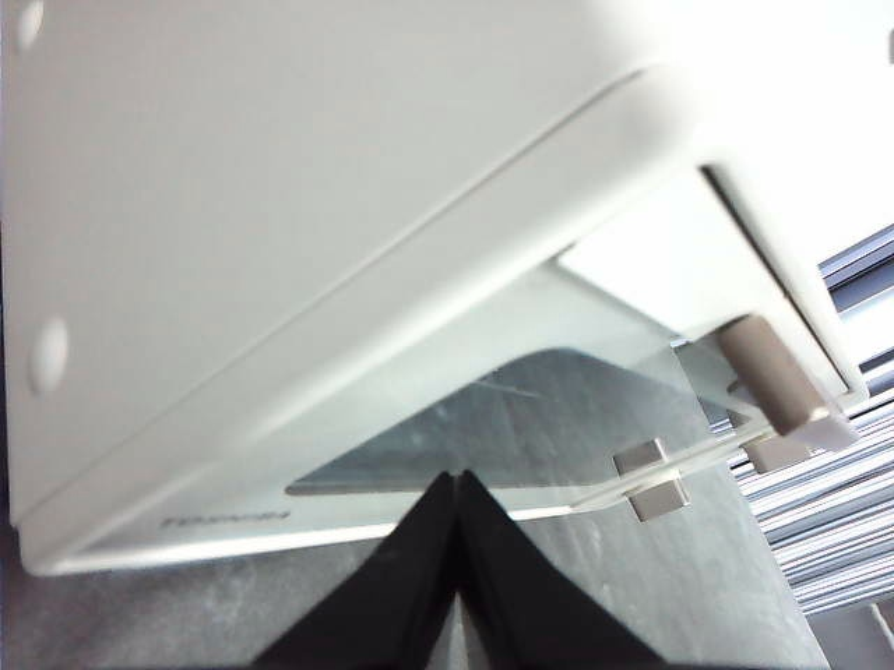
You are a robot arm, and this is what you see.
Does the extended centerline of the gripper come within 40mm of the cream TOSHIBA oven at (294,219)? no
How far forward, along the gripper's axis, is the cream TOSHIBA oven at (294,219) from the tips of the jaws in millimeters? about 8mm
